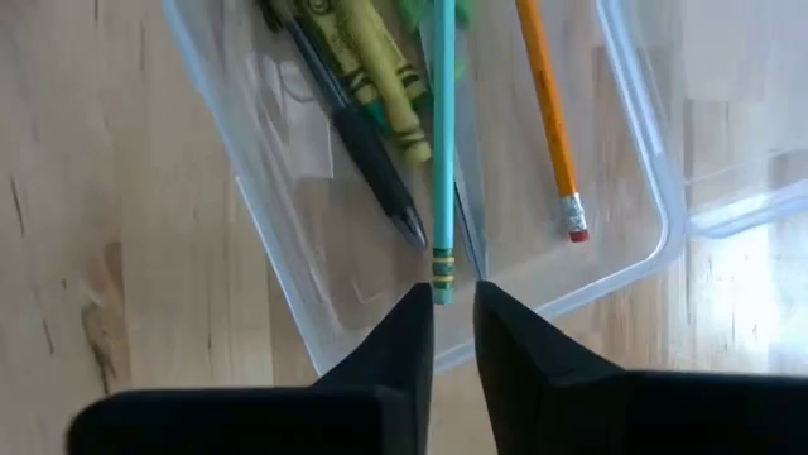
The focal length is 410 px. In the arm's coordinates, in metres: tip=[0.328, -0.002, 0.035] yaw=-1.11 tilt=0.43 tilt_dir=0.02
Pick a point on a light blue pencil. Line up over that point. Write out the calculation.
Light blue pencil: pixel (445, 225)
Going straight down, the gripper lands at: (416, 283)
Offset right in the image ≈ 0.004 m
Offset up in the image ≈ 0.021 m
Image right, in the arm's axes = (cos(yaw), sin(yaw)) = (cos(-1.11), sin(-1.11)) = (0.445, -0.896)
Image up, in the arm's axes = (-sin(yaw), cos(yaw)) = (0.896, 0.445)
Move = offset right * image right + offset up * image up = 0.004 * (0.445, -0.896) + 0.021 * (0.896, 0.445) = (0.021, 0.006) m
New position = tip + move = (0.328, -0.002) + (0.021, 0.006) = (0.349, 0.004) m
Length of the move = sqrt(0.021^2 + 0.006^2) = 0.022 m
Lined up to begin with (within 0.02 m)? 0.022 >= 0.02, so no
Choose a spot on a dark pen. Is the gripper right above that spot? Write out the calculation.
Dark pen: pixel (351, 124)
Going straight down, the gripper lands at: (416, 283)
Offset right in the image ≈ -0.025 m
Offset up in the image ≈ 0.056 m
Image right, in the arm's axes = (cos(yaw), sin(yaw)) = (cos(-1.11), sin(-1.11)) = (0.445, -0.896)
Image up, in the arm's axes = (-sin(yaw), cos(yaw)) = (0.896, 0.445)
Move = offset right * image right + offset up * image up = -0.025 * (0.445, -0.896) + 0.056 * (0.896, 0.445) = (0.039, 0.047) m
New position = tip + move = (0.328, -0.002) + (0.039, 0.047) = (0.367, 0.045) m
Length of the move = sqrt(0.039^2 + 0.047^2) = 0.061 m
Lined up (within 0.02 m)? 0.061 >= 0.02, so no
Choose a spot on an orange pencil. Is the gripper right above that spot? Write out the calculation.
Orange pencil: pixel (534, 37)
Going straight down, the gripper lands at: (416, 283)
Offset right in the image ≈ 0.042 m
Offset up in the image ≈ 0.091 m
Image right, in the arm's axes = (cos(yaw), sin(yaw)) = (cos(-1.11), sin(-1.11)) = (0.445, -0.896)
Image up, in the arm's axes = (-sin(yaw), cos(yaw)) = (0.896, 0.445)
Move = offset right * image right + offset up * image up = 0.042 * (0.445, -0.896) + 0.091 * (0.896, 0.445) = (0.100, 0.003) m
New position = tip + move = (0.328, -0.002) + (0.100, 0.003) = (0.428, 0.001) m
Length of the move = sqrt(0.100^2 + 0.003^2) = 0.100 m
Lined up (within 0.02 m)? 0.100 >= 0.02, so no
